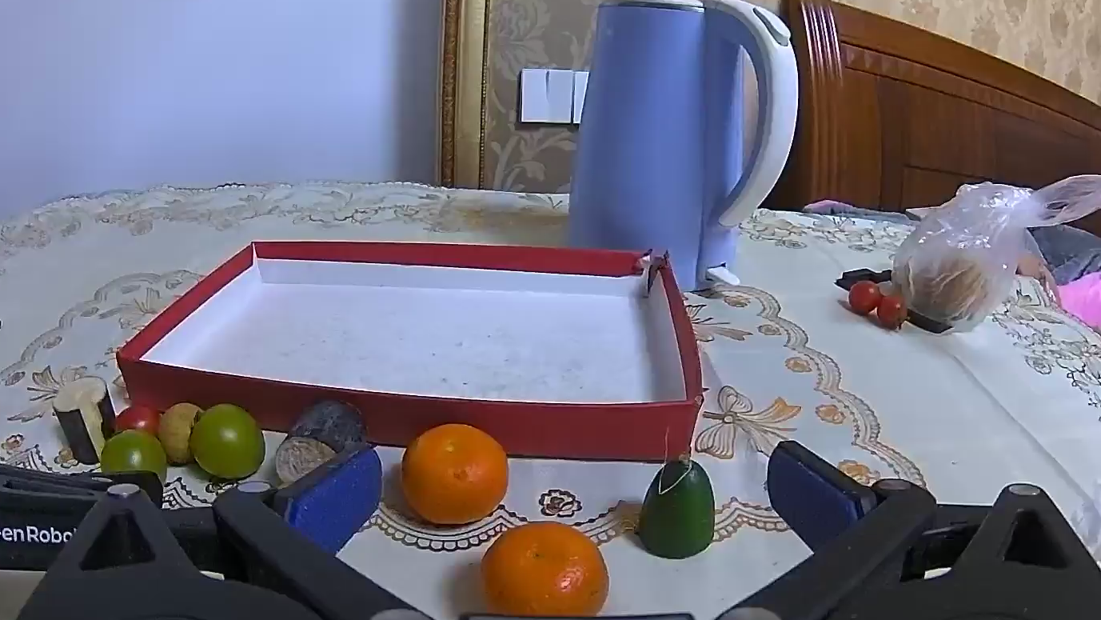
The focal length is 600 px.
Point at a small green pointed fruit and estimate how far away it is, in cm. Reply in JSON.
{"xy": [678, 514], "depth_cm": 22.0}
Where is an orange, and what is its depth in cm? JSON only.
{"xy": [540, 568], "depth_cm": 17.9}
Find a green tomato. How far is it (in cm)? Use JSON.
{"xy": [225, 442], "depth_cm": 23.0}
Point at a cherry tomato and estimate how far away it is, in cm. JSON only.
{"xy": [864, 294], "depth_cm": 45.6}
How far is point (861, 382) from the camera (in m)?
0.358
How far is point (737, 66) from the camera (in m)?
0.421
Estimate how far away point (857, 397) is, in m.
0.343
